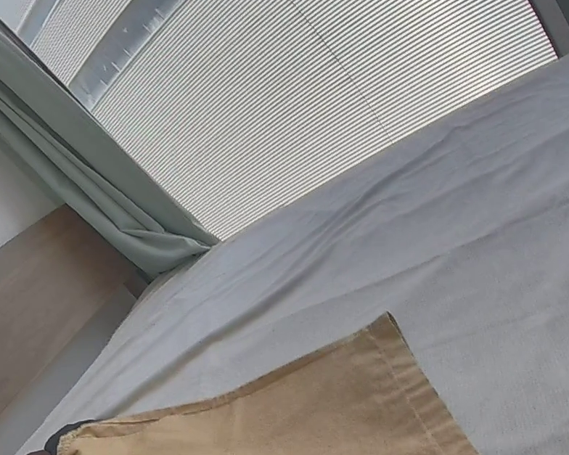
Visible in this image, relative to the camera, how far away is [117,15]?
45.83 inches

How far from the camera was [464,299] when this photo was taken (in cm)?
36.4

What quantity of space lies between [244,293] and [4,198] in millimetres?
1019

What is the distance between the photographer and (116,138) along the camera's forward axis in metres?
1.306

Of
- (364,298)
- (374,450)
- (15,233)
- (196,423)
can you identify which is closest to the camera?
(374,450)

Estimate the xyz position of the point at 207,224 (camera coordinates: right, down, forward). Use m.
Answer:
(-0.271, -0.015, 1.373)

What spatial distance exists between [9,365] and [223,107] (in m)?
1.031

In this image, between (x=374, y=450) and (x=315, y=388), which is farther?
(x=315, y=388)

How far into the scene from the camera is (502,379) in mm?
259

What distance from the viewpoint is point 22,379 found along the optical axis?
82.3cm

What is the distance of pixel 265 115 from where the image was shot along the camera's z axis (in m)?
1.223

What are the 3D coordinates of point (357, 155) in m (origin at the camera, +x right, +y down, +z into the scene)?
(0.224, -0.221, 1.227)

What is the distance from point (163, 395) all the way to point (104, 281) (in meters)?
0.881

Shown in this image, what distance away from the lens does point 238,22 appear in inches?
44.63

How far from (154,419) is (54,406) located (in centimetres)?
69.9

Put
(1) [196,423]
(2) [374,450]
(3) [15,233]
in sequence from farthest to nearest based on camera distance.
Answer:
(3) [15,233] → (1) [196,423] → (2) [374,450]

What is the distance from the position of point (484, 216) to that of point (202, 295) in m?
0.623

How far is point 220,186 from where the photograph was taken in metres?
1.323

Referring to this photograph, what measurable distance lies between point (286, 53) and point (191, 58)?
11.36 inches

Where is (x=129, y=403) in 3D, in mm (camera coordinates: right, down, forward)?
(-259, 295, 558)

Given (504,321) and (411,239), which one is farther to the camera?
(411,239)

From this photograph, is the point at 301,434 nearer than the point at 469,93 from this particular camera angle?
Yes

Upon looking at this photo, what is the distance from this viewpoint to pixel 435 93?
1131 mm
